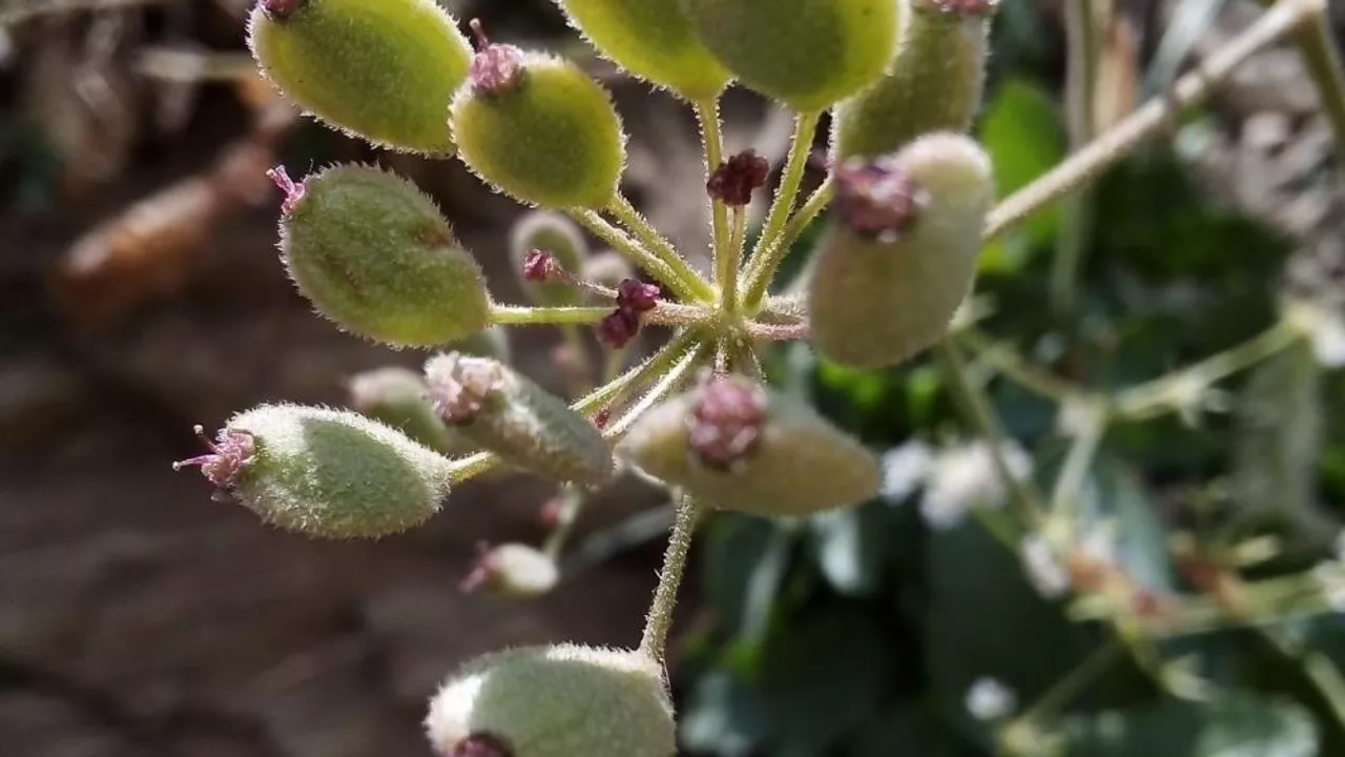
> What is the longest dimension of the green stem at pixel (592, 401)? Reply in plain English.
1.1 cm.
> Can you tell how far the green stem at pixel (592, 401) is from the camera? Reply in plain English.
I'd estimate 7.7 cm.
